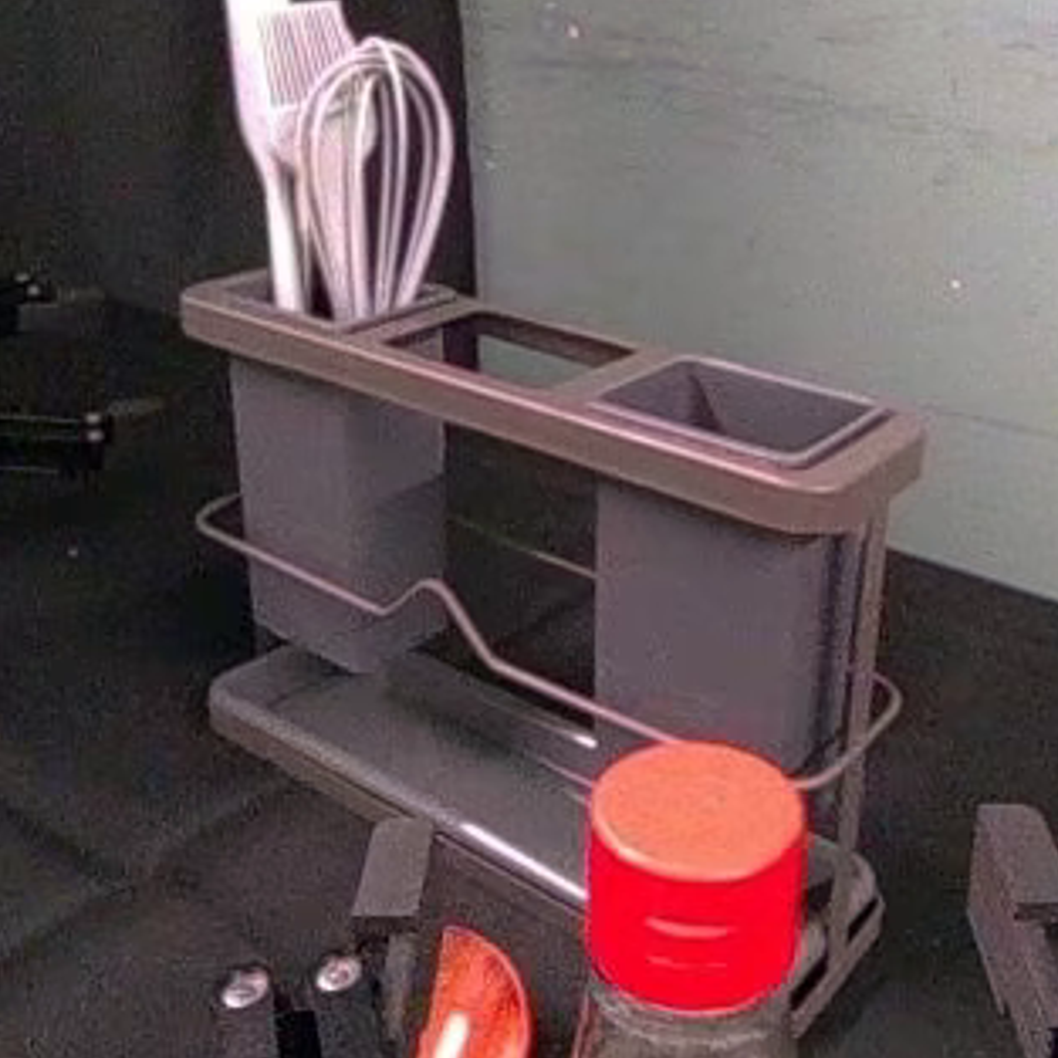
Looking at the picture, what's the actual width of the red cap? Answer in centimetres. around 2.7 cm
